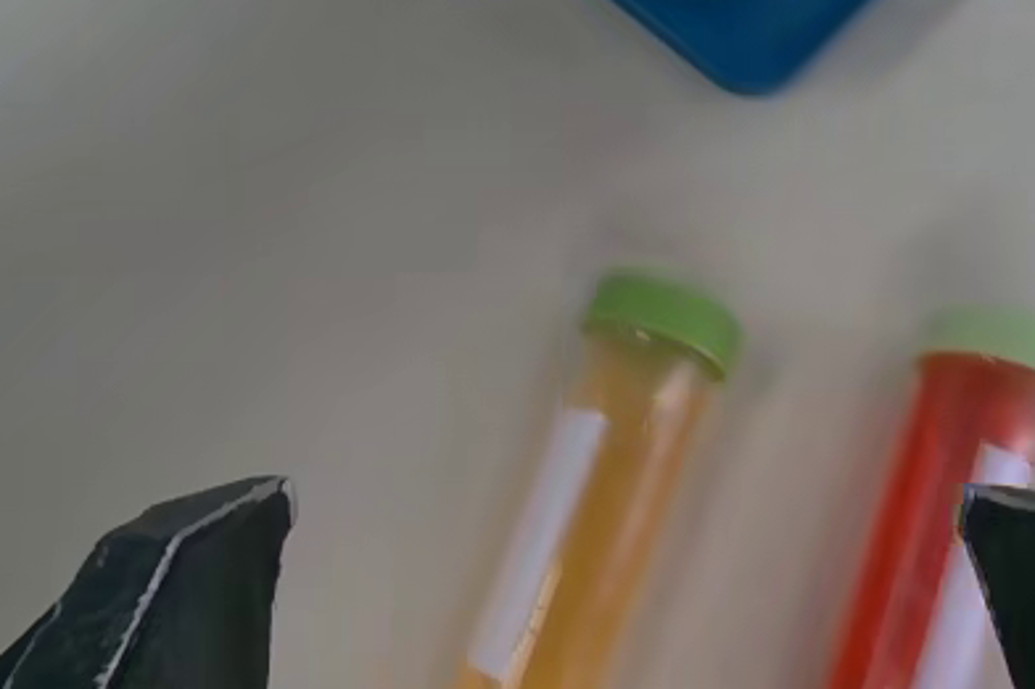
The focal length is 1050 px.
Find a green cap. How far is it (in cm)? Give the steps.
Location: (664, 307)
Endpoints: (597, 290), (740, 346)
Size in the image = sqrt((740 - 597)**2 + (346 - 290)**2) = 154 px
True size ~ 3.3 cm
Depth = focal length * true size / size in the image = 1050 * 3.3 / 154 = 22.5 cm
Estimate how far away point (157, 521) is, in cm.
8.3
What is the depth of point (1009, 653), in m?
0.095
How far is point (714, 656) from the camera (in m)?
0.232
